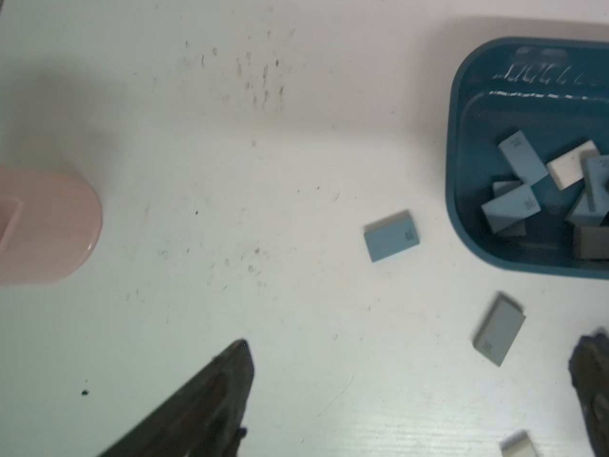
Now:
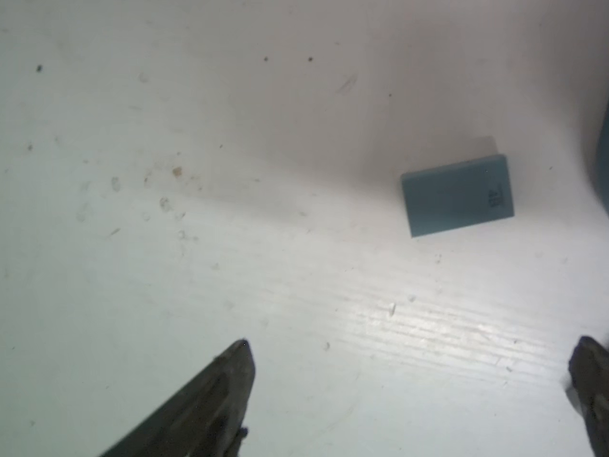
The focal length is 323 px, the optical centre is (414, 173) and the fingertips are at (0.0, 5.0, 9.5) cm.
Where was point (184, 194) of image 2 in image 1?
[260, 261]
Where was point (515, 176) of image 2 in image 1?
[419, 224]
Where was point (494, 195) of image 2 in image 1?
[408, 234]
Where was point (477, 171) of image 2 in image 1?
[397, 223]
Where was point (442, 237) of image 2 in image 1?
[387, 261]
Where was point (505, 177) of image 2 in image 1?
[412, 225]
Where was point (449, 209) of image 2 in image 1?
[388, 246]
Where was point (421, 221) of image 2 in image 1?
[375, 254]
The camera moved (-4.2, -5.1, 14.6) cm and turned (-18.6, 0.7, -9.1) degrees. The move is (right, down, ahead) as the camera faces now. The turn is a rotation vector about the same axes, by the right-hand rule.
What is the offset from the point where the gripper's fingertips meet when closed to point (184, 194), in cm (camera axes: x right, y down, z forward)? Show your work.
Same point in image 1: (260, 261)
Lens distortion: small
Corrected for the turn = (260, 261) rotated by (18.6, -0.7, 9.1) degrees = (255, 129)
Shift in x = 255 - 184 = 71 px
Pixels from centre = 255 - 414 = -159 px
Depth = (focal length * move right - pixels from centre * move ahead) / shift = (323 * (-4.2) - (-159) * 14.6) / 71 = (-1356.6 - (-2321.4)) / 71 = 964.8 / 71 = 13.6 cm
Right of the camera = (x - centre x) * depth / focal length = (184 - 414) * 13.6 / 323 = -9.7 cm
Down from the camera = (y - centre y) * depth / focal length = (194 - 173) * 13.6 / 323 = 0.9 cm
From the fingertips = (right, down, depth) - fingertips = (-9.7, 0.9, 13.6) - (0.0, 5.0, 9.5) = (-9.7, -4.1, 4.1) cm
Between the fingers? no
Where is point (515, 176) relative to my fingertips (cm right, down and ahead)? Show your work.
Same point in image 1: (419, 224)
Lens distortion: small
Corrected for the turn = (419, 224) rotated by (18.6, -0.7, 9.1) degrees = (415, 118)
Shift in x = 415 - 515 = -100 px
Pixels from centre = 415 - 414 = 1 px
Depth = (focal length * move right - pixels from centre * move ahead) / shift = (323 * (-4.2) - 1 * 14.6) / (-100) = (-1356.6 - 14.6) / (-100) = -1371.2 / (-100) = 13.7 cm
Right of the camera = (x - centre x) * depth / focal length = (515 - 414) * 13.7 / 323 = 4.3 cm
Down from the camera = (y - centre y) * depth / focal length = (176 - 173) * 13.7 / 323 = 0.1 cm
From the fingertips = (right, down, depth) - fingertips = (4.3, 0.1, 13.7) - (0.0, 5.0, 9.5) = (4.3, -4.9, 4.2) cm
Between the fingers? no
